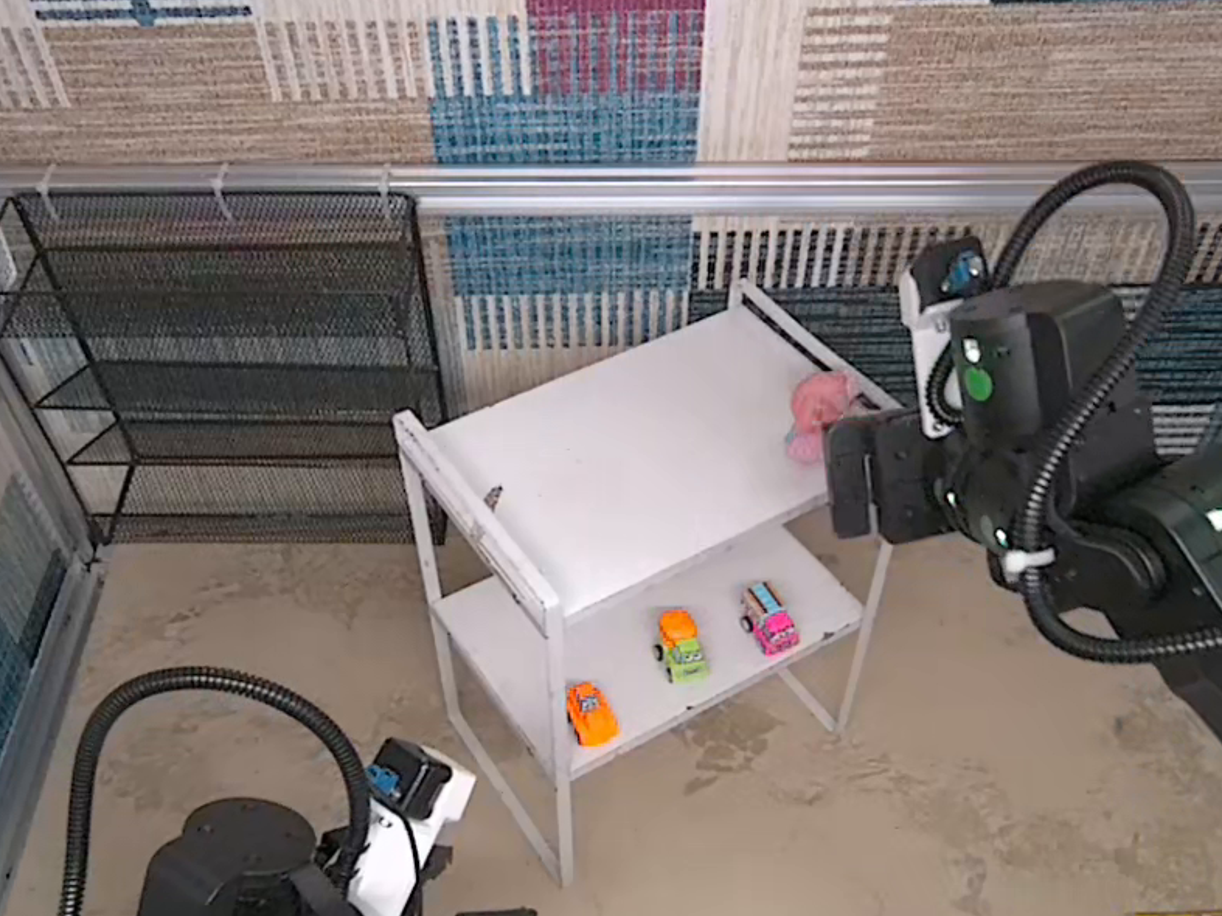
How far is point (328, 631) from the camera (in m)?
1.14
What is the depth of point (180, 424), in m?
1.17
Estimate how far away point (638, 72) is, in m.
0.91
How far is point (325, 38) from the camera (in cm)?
88.1
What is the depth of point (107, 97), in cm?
91.5
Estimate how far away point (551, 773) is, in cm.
83.6
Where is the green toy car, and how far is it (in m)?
(677, 646), 0.884 m
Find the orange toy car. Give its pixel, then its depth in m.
(593, 719), 0.845 m
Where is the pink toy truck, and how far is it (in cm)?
(770, 628), 89.9 cm
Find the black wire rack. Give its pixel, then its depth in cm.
(201, 364), 112.0 cm
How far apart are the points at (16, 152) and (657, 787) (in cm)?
74.0
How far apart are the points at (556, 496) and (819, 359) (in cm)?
22.4
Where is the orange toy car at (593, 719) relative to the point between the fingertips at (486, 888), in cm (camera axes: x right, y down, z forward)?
6.1, -8.7, 15.7
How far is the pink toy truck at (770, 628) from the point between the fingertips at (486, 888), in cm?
32.6
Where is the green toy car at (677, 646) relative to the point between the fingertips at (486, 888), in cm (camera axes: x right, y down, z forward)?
12.4, -13.9, 19.6
